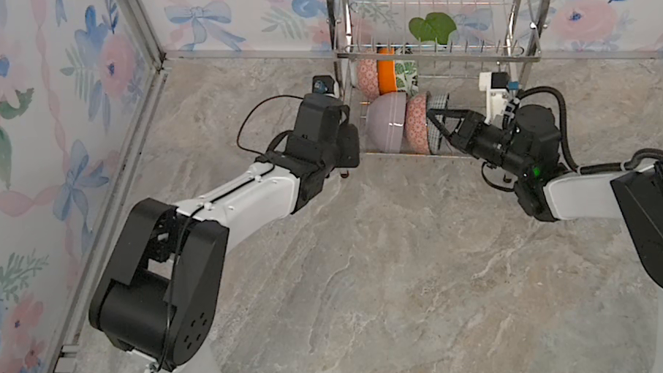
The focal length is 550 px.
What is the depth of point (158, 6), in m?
1.16
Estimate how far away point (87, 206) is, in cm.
100.3
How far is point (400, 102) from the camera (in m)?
0.96
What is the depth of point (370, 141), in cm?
98.0
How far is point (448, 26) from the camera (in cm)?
88.9
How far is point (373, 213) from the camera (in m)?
0.98
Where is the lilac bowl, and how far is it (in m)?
(387, 116), 0.942 m
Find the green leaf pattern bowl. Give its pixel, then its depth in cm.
(408, 74), 111.7 cm
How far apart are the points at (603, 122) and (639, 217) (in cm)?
58.8
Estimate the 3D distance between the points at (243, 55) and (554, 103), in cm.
70.1
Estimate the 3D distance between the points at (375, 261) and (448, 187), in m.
0.20
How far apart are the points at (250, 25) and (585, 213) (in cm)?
82.1
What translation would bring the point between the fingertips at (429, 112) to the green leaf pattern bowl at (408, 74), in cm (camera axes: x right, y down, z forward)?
-2.9, -7.9, 17.6
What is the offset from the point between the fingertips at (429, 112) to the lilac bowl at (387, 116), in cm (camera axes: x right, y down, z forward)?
-7.3, 0.6, 0.1
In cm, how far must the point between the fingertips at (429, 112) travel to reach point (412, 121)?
3.3
